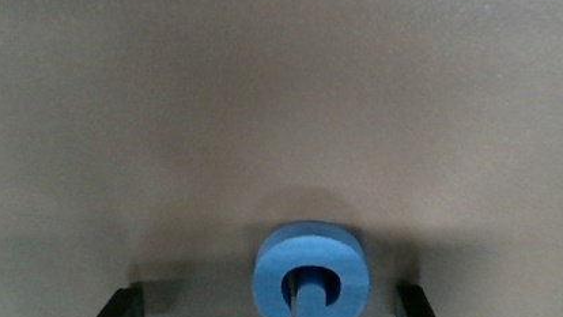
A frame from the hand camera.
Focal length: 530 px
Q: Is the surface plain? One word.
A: Yes
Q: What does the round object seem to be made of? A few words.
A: Foam or soft plastic
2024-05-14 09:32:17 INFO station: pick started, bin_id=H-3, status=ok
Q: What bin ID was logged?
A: The logged bin ID is H-3.
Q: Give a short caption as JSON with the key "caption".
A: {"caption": "A round blue object on a plain surface between two dark gripper tips"}
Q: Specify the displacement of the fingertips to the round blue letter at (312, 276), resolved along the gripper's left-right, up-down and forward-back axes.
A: 0.5 inches right, then 0.8 inches up, then 0.9 inches back
